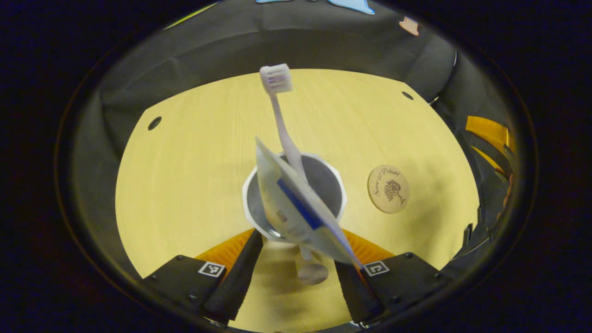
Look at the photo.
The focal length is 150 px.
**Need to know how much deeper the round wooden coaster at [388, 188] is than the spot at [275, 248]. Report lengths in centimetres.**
5.5 centimeters.

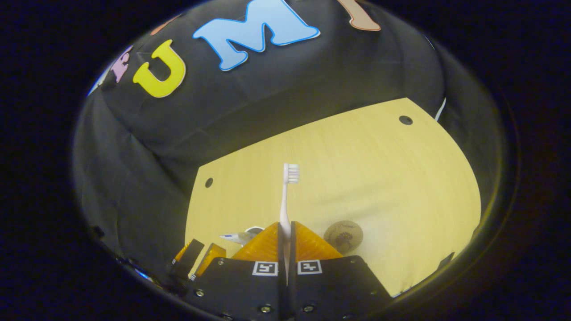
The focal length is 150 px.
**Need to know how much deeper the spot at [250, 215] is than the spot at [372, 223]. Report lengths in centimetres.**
18.7 centimeters.

